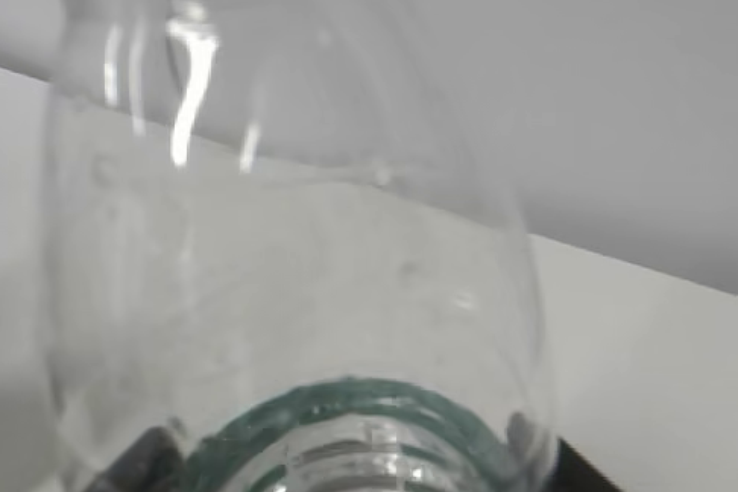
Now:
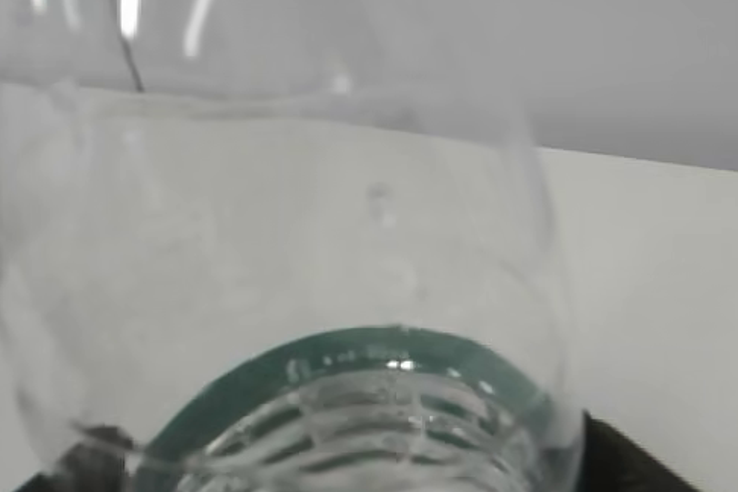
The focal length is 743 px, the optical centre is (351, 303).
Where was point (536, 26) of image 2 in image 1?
[573, 137]
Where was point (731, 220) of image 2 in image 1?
[737, 356]
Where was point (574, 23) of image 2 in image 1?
[610, 141]
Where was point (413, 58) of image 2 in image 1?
[454, 143]
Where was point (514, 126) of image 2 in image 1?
[544, 219]
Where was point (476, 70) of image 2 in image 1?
[512, 163]
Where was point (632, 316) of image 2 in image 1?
[637, 452]
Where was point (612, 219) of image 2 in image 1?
[628, 340]
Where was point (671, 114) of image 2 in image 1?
[693, 233]
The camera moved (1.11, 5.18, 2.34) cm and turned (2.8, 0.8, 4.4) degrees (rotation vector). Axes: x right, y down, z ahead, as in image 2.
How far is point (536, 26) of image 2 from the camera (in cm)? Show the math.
Match in image 1: (573, 137)
Lens distortion: small
Corrected for the turn = (573, 137) rotated by (-2.8, -0.8, -4.4) degrees = (548, 159)
Shift in y = 159 - 26 = 133 px
Pixels from centre = 159 - 303 = -144 px
Depth = (focal length * move down - pixels from centre * move ahead) / shift = (743 * 5.18 - (-144) * 2.34) / 133 = (3848.74 - (-336.96)) / 133 = 4185.7 / 133 = 31.5 cm
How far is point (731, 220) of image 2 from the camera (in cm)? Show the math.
Match in image 1: (737, 356)
Lens distortion: small
Corrected for the turn = (737, 356) rotated by (-2.8, -0.8, -4.4) degrees = (730, 363)
Shift in y = 363 - 220 = 143 px
Pixels from centre = 363 - 303 = 60 px
Depth = (focal length * move down - pixels from centre * move ahead) / shift = (743 * 5.18 - 60 * 2.34) / 143 = (3848.74 - 140.4) / 143 = 3708.34 / 143 = 25.9 cm
